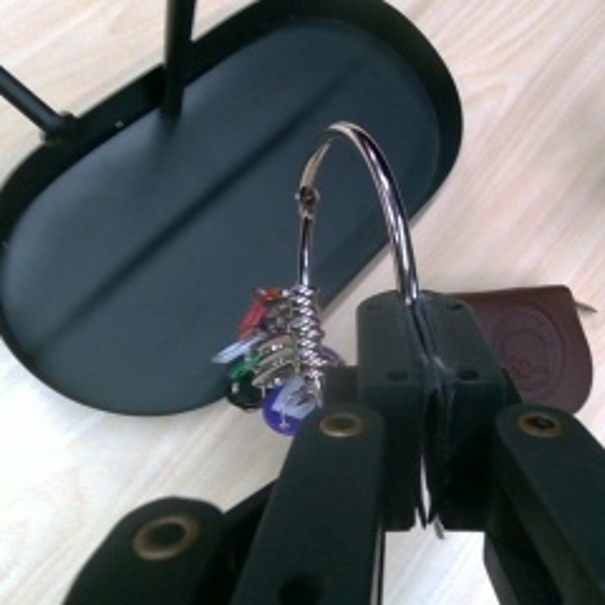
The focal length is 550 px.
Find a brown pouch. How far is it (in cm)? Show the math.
Position in the image: (525, 316)
Opposite edges: (511, 291), (584, 403)
Apparent size = √((584 − 511)² + (403 − 291)²) = 134 px
True size ≈ 8.3 cm
Distance from the camera = focal length × true size ÷ apparent size = 550 × 8.3 ÷ 134 = 34.1 cm
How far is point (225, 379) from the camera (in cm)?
29.7
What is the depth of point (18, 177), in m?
0.258
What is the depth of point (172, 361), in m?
0.289
